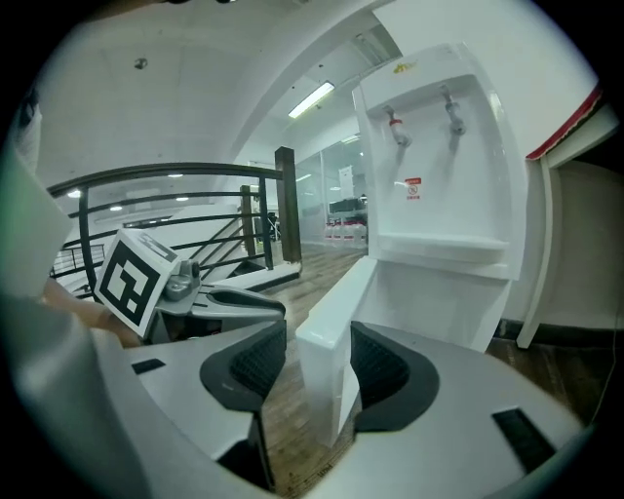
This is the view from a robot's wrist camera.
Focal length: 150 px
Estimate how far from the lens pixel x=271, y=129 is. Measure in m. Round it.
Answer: 2.95 metres.
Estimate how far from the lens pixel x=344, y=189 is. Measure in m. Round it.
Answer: 2.95 metres.
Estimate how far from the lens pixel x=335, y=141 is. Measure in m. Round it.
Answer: 2.75 metres.
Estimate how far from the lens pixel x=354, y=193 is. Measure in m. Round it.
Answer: 2.84 metres.
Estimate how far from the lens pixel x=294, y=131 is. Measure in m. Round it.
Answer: 3.35 metres.
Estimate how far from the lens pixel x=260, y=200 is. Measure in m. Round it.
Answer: 1.16 metres.
